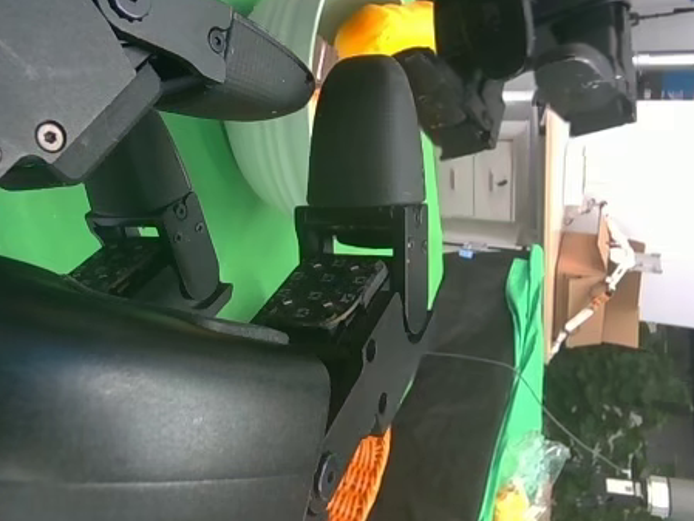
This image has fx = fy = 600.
(1) What's the depth of pixel (438,388) in this frame? In cm, please. Round it.
Solution: 113 centimetres
(2) If you measured from the camera, would pixel (260,255) or pixel (566,234) be closer?
Solution: pixel (260,255)
(3) the depth at pixel (563,283)? In cm, please. Round it.
Solution: 224 centimetres
(4) Given pixel (68,374) and pixel (464,102), return the one closer to the camera.
Solution: pixel (68,374)
